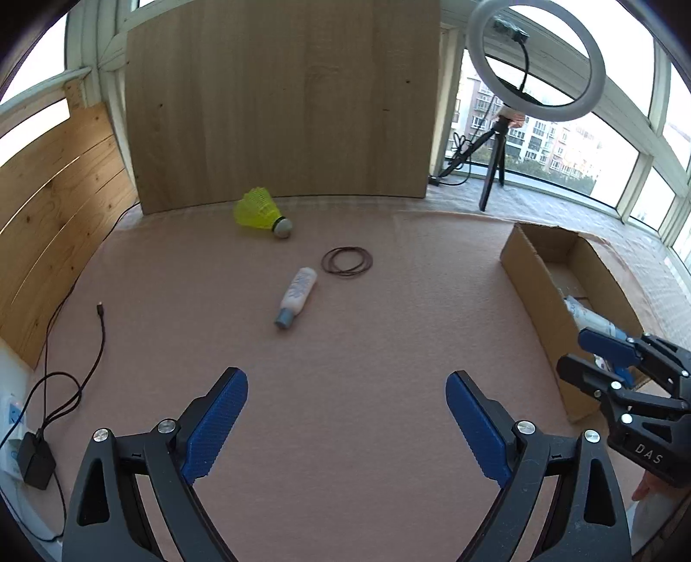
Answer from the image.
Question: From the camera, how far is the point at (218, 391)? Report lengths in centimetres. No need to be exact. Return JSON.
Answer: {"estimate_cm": 9}

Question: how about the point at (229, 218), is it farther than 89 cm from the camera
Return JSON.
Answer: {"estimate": false}

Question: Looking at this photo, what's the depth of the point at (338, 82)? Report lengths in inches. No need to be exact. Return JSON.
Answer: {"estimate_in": 12}

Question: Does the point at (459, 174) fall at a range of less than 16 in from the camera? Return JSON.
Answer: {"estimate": false}

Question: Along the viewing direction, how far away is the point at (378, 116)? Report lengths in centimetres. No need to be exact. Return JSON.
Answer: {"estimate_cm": 35}

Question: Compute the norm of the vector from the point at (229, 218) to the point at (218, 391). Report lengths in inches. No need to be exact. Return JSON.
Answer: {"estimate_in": 14}

